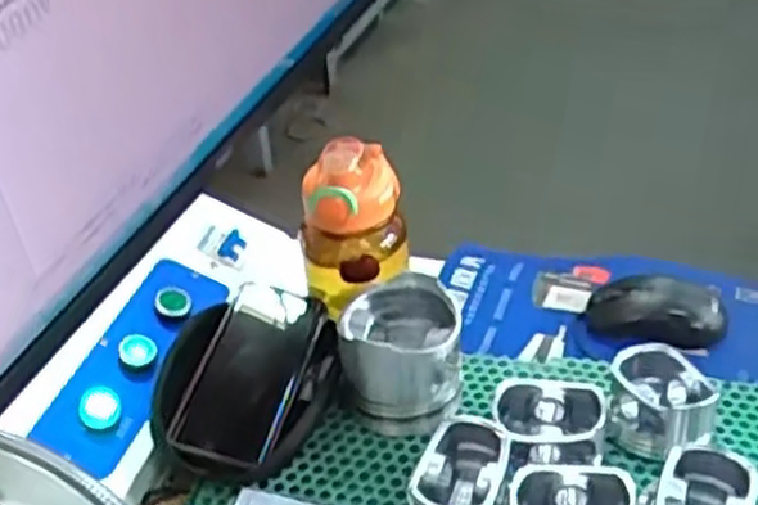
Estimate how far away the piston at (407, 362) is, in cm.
70.4
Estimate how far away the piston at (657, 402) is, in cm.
66.0
